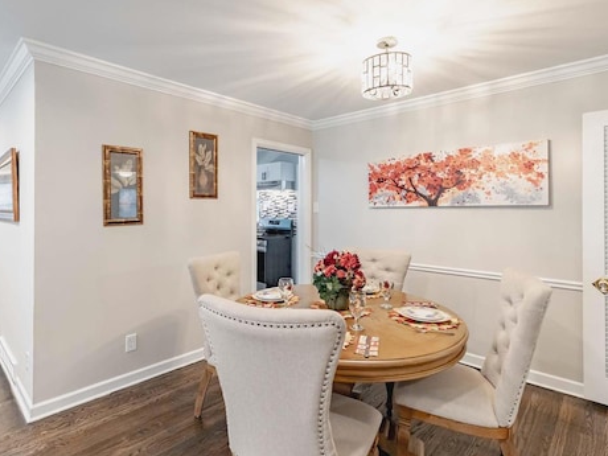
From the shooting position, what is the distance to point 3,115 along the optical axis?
300 centimetres

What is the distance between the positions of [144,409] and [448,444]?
1.95 metres

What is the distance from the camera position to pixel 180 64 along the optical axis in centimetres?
256

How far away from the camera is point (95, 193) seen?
8.25 ft

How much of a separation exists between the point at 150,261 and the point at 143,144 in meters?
0.94

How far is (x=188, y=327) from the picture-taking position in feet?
10.5

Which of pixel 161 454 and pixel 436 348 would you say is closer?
pixel 436 348

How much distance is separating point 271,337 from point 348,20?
5.82ft

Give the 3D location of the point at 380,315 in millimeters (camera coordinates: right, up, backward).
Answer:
(428, -499, -2166)

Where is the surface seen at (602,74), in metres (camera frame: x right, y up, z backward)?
(2.14, 1.12, -2.73)

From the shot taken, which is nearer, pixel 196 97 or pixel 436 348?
pixel 436 348

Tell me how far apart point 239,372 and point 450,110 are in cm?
307

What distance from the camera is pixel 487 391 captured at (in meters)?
1.92

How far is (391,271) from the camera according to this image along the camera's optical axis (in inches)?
119

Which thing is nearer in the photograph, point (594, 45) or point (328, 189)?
point (594, 45)

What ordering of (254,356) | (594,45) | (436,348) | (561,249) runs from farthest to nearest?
(561,249) > (594,45) > (436,348) > (254,356)

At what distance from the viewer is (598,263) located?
2.71m

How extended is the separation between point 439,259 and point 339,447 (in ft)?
7.91

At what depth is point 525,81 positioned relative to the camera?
9.82ft

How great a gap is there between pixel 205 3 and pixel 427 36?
1.34m

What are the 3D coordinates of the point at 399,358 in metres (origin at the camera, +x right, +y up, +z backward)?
(0.39, -0.54, -1.58)

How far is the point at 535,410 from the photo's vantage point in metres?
2.68

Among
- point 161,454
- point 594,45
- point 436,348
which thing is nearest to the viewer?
point 436,348
